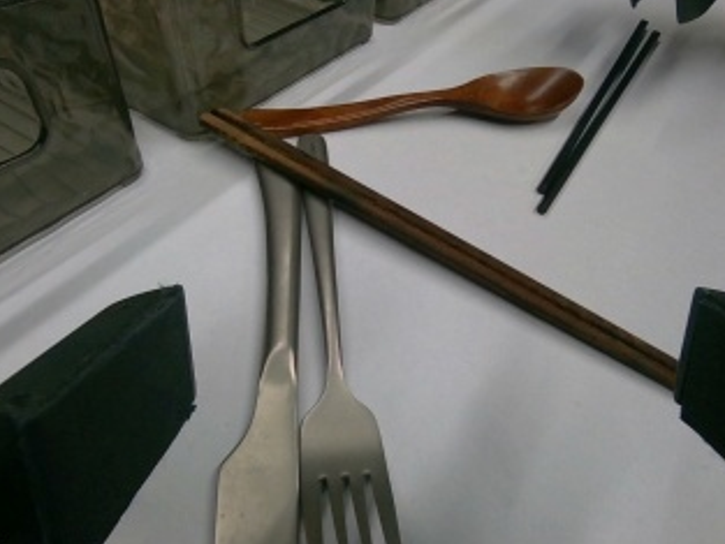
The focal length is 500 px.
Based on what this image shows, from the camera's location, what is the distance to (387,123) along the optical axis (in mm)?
252

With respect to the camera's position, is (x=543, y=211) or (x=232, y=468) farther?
(x=543, y=211)

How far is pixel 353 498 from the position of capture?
0.13m

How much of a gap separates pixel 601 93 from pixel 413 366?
22.4 centimetres

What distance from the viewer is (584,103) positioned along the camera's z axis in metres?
0.28

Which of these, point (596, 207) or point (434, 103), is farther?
point (434, 103)

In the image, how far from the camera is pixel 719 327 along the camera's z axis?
0.245 feet

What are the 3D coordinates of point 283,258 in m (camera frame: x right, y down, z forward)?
(-0.028, -0.005, 0.183)

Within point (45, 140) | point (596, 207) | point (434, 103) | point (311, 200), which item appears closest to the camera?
point (45, 140)

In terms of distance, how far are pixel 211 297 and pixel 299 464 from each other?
0.222 feet

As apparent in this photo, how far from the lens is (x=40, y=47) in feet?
0.51

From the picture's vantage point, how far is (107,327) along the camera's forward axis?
0.231 ft

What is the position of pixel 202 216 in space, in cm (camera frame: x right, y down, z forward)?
(-6.2, -2.2, 20.1)

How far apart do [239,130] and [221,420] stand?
0.413 ft

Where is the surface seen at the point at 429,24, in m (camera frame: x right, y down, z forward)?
(0.046, -0.167, 0.336)

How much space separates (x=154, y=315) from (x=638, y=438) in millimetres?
148

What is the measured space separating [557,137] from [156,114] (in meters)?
0.20

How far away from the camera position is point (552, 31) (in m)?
0.35

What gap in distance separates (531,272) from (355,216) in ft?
0.24

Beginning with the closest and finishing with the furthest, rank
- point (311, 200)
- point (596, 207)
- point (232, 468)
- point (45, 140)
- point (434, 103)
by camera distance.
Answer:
1. point (232, 468)
2. point (45, 140)
3. point (311, 200)
4. point (596, 207)
5. point (434, 103)

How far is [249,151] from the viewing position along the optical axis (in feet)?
0.71

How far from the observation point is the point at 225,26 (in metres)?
0.21

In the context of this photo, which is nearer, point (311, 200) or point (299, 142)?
point (311, 200)
